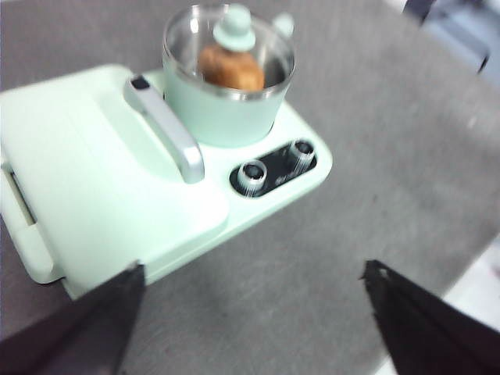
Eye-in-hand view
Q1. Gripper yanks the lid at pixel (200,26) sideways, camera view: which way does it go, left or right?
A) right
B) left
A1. A

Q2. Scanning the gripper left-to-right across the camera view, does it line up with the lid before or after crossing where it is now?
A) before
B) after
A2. A

